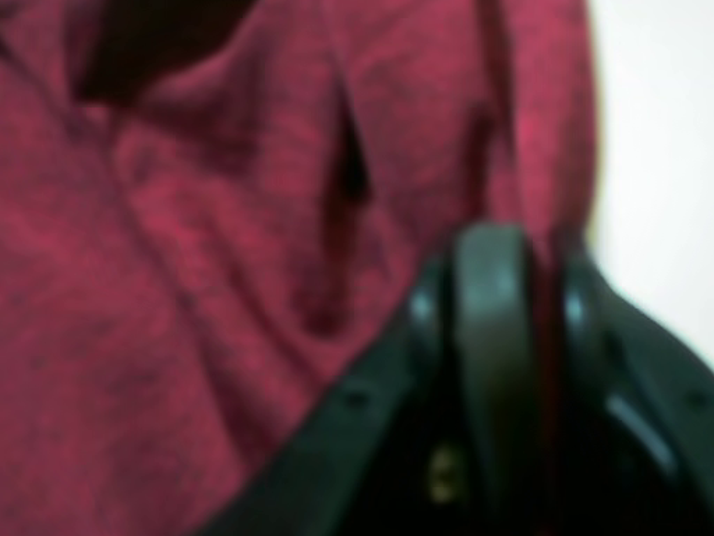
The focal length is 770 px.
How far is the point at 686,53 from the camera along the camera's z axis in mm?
123

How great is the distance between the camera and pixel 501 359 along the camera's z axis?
0.303 feet

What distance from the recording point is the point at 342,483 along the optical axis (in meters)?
0.074

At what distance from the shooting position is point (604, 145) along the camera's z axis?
0.403 feet

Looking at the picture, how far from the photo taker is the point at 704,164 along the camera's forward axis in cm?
11.6
